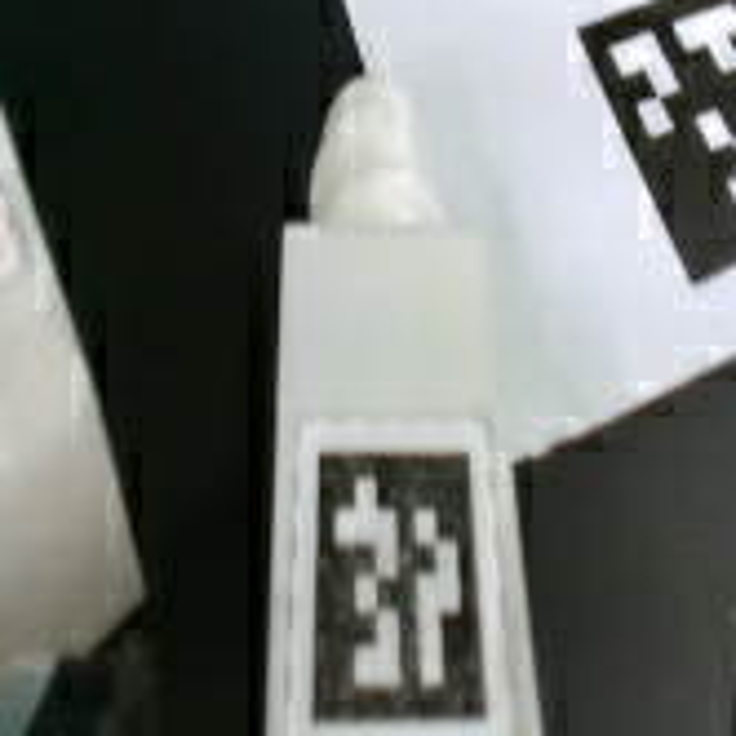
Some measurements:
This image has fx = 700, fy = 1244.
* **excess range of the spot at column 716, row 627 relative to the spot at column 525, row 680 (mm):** 41
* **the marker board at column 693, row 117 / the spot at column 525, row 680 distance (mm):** 114
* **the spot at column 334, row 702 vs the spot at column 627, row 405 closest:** spot at column 334, row 702
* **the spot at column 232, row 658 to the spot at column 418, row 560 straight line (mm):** 46
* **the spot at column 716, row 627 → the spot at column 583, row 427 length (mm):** 29
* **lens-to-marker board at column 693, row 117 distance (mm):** 158
